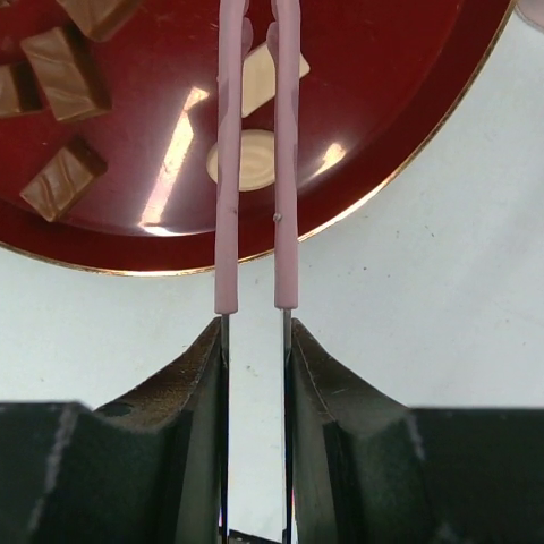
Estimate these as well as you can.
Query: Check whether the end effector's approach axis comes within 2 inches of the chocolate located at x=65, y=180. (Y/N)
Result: N.
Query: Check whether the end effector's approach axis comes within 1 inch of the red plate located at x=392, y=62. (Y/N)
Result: N.
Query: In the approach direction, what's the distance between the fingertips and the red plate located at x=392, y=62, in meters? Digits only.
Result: 0.112
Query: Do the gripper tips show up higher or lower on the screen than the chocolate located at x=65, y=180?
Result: Lower.
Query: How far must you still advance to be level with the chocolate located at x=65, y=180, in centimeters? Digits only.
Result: 7.3
